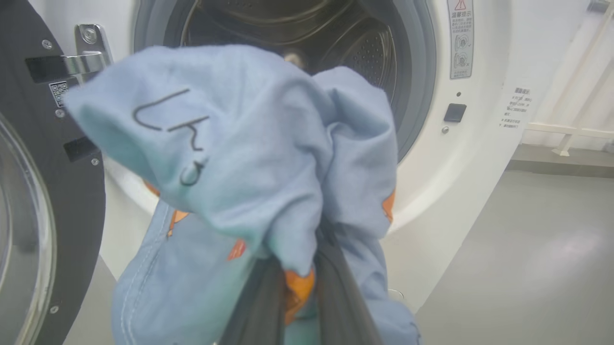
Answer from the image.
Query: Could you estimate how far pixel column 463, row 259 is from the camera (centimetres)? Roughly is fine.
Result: About 69 centimeters
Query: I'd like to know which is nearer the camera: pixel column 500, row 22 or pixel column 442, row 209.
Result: Pixel column 500, row 22
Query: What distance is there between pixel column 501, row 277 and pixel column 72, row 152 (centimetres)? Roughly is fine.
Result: About 95 centimeters
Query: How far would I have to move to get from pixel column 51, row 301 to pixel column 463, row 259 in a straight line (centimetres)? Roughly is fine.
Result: About 87 centimeters
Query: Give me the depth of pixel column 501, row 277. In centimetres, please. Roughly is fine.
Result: About 65 centimeters
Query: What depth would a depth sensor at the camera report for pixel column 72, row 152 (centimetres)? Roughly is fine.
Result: About 22 centimeters
